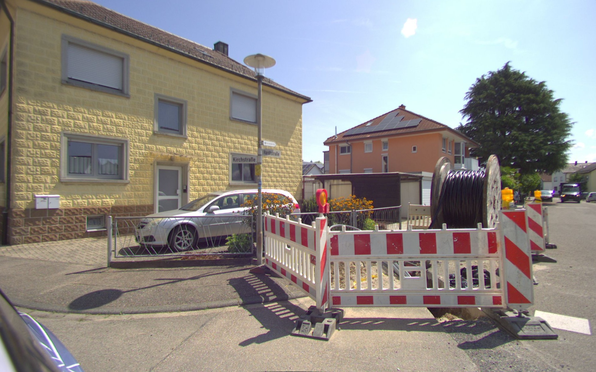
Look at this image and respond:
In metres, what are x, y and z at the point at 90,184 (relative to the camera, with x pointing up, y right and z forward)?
(0.01, -6.41, 9.78)

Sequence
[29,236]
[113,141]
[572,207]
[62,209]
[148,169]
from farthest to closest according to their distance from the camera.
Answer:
[572,207] → [148,169] → [113,141] → [62,209] → [29,236]

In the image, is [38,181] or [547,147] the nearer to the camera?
[38,181]

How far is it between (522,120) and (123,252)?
46.4m

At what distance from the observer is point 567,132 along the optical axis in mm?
38369

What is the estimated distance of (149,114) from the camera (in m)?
11.2

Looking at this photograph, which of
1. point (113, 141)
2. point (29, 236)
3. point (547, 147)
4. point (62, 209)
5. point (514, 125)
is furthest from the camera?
point (514, 125)

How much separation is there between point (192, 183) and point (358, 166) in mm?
23177

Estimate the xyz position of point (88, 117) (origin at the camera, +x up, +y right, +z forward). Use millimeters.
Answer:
(2049, -6456, 9731)

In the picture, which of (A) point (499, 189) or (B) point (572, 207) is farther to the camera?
(B) point (572, 207)

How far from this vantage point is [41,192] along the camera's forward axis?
8866 millimetres

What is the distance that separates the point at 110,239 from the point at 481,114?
4762cm

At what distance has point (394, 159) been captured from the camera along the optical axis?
30.2 m

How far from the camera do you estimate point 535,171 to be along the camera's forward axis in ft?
124

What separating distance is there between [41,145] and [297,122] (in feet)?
38.2

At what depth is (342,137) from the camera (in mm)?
34000

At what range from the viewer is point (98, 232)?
32.4 feet

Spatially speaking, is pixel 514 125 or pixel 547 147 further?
pixel 514 125

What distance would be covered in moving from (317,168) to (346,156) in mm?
24678

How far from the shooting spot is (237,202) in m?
8.58

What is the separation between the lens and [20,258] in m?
7.02

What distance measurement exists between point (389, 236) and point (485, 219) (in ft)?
8.93

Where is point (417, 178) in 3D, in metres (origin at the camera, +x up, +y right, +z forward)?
(0.34, 6.59, 16.49)
